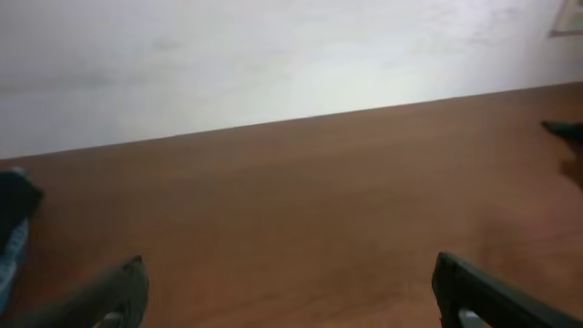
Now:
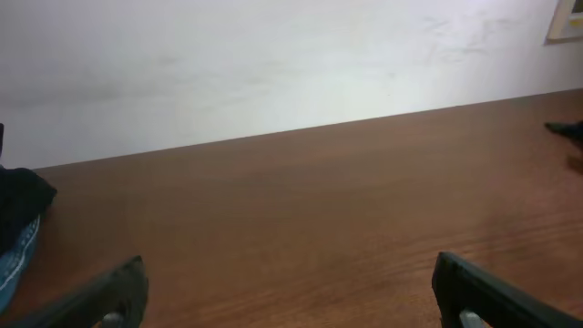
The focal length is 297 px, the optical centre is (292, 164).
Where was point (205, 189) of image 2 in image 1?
[200, 187]
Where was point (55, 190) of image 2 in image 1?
[41, 193]
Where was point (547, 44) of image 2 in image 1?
[551, 36]
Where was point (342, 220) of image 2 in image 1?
[339, 227]
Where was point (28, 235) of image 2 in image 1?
[17, 239]
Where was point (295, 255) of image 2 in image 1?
[293, 264]
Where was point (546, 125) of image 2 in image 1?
[543, 124]
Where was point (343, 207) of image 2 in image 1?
[341, 211]
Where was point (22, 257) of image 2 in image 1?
[12, 264]
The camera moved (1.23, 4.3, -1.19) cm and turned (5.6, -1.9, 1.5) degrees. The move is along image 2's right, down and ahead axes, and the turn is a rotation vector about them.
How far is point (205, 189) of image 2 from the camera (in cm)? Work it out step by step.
Same point in image 1: (200, 187)
Lens distortion: small
Without the rotation = (200, 187) rotated by (-5.6, 1.9, -1.5) degrees = (211, 218)
Shift in y = 218 − 189 = 29 px
Pixels from centre = 218 − 164 = 54 px
Depth = (focal length × move down − pixels from centre × move ahead) ÷ shift = (297 × 4.3 − 54 × (-1.19)) ÷ 29 = (1277.1 − (-64.26)) ÷ 29 = 1341.36 ÷ 29 = 46.3 cm
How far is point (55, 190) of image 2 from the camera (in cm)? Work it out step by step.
Same point in image 1: (41, 193)
Lens distortion: small
Without the rotation = (41, 193) rotated by (-5.6, 1.9, -1.5) degrees = (55, 228)
Shift in y = 228 − 190 = 38 px
Pixels from centre = 228 − 164 = 64 px
Depth = (focal length × move down − pixels from centre × move ahead) ÷ shift = (297 × 4.3 − 64 × (-1.19)) ÷ 38 = (1277.1 − (-76.16)) ÷ 38 = 1353.26 ÷ 38 = 35.6 cm
